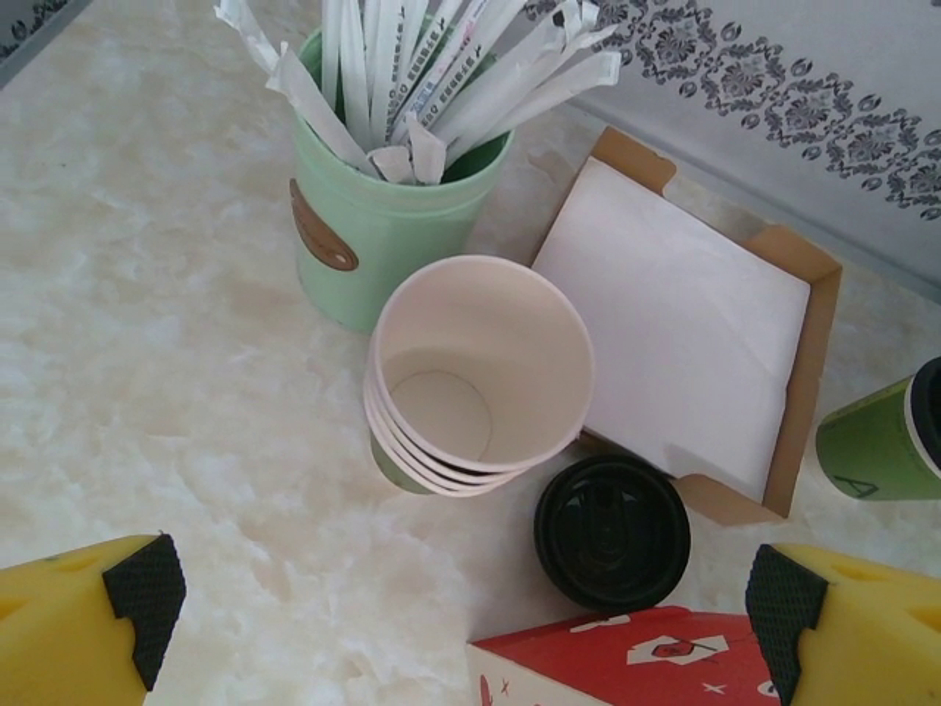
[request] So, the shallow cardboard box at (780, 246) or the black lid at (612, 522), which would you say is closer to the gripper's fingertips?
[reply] The black lid
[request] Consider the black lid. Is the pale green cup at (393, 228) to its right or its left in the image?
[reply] Left
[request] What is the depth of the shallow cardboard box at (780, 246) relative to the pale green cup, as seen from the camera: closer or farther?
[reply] Farther
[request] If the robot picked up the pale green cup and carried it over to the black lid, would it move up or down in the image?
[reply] Down
